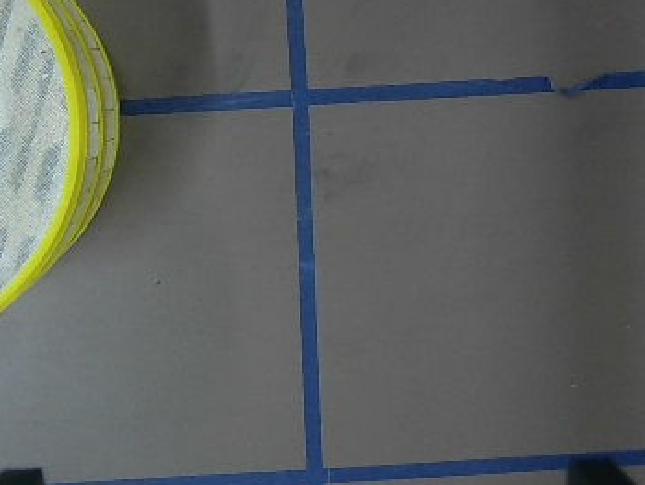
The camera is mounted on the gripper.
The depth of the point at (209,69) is 498 millimeters.
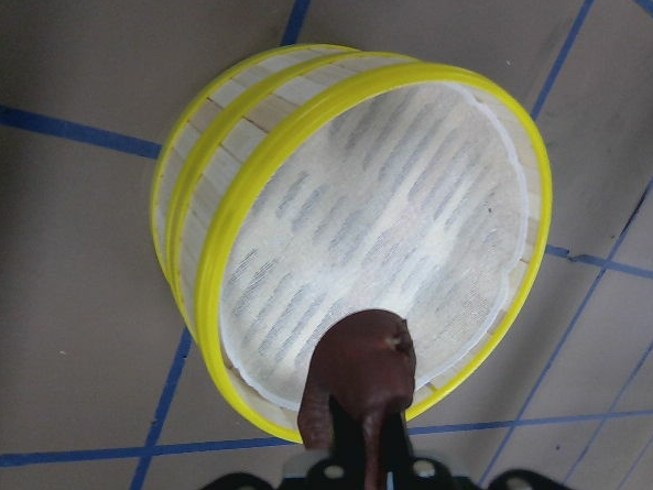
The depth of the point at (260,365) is 304 millimeters.
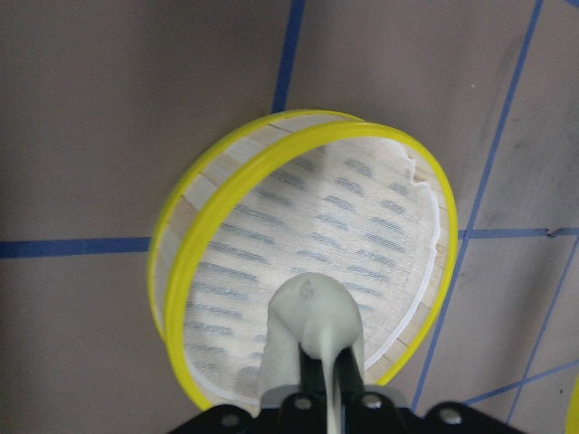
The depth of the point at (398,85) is 325 millimeters.
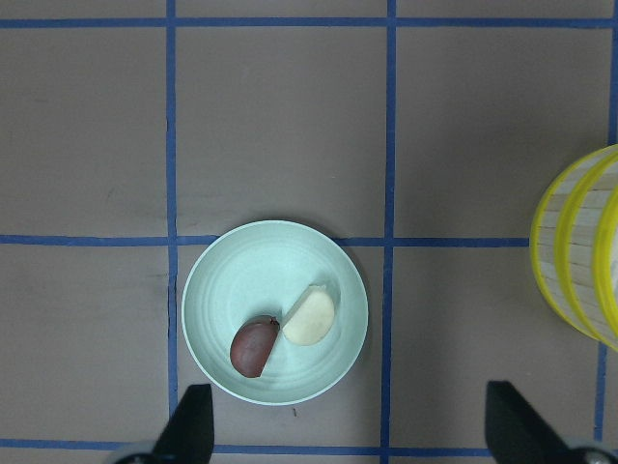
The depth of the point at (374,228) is 499 millimeters.
